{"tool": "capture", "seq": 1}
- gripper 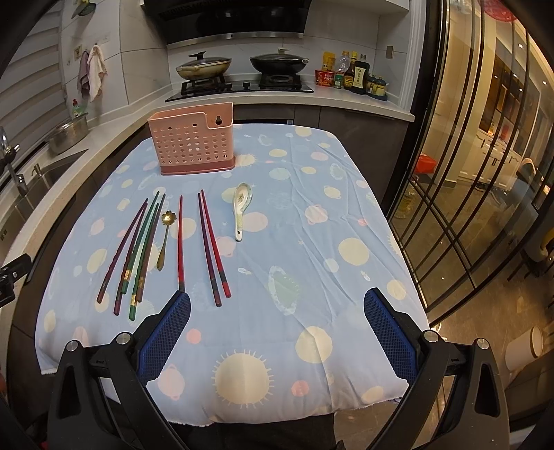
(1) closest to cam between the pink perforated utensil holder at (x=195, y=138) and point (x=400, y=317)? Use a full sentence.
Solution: In the depth comparison of the pink perforated utensil holder at (x=195, y=138) and point (x=400, y=317), the closer one is point (x=400, y=317).
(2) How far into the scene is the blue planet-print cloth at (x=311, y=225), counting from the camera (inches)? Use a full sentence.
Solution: The blue planet-print cloth at (x=311, y=225) is at a depth of 14.0 in.
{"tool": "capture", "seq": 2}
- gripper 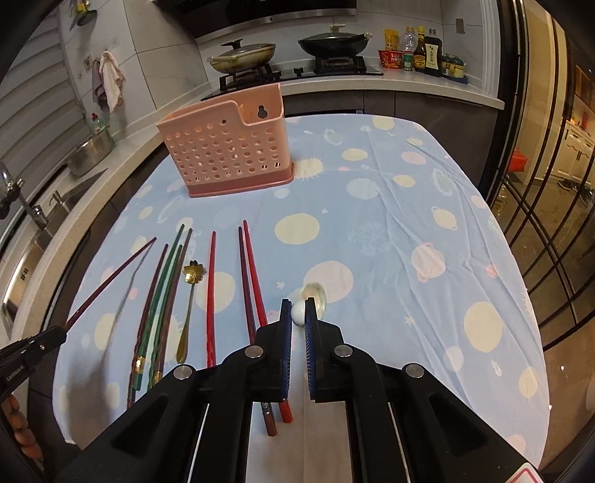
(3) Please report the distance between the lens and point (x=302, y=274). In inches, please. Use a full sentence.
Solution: In this image, the depth of point (x=302, y=274) is roughly 9.2 in.
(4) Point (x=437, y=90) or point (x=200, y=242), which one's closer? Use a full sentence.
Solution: Between point (x=200, y=242) and point (x=437, y=90), the lens is nearest to point (x=200, y=242).
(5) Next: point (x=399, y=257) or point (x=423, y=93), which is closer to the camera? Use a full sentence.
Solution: Looking at point (x=399, y=257) and point (x=423, y=93), the camera sits closer to point (x=399, y=257).
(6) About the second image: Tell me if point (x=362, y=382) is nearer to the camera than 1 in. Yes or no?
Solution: No.
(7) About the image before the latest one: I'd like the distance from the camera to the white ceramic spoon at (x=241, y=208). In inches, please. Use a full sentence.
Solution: Measured from the camera, the white ceramic spoon at (x=241, y=208) is 14.7 in away.
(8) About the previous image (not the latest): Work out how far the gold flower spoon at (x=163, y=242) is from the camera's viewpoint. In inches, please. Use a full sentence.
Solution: The estimated depth of the gold flower spoon at (x=163, y=242) from the camera is 12.4 in.
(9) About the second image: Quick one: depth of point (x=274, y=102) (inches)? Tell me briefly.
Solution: Looking through the camera, point (x=274, y=102) is about 11.1 in away.
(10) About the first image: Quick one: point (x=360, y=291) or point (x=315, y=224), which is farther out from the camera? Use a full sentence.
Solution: Measured from the camera, the farther of point (x=315, y=224) and point (x=360, y=291) is point (x=315, y=224).
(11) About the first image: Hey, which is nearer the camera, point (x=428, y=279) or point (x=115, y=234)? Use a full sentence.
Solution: Comparing point (x=428, y=279) with point (x=115, y=234), the nearer to the camera is point (x=115, y=234).
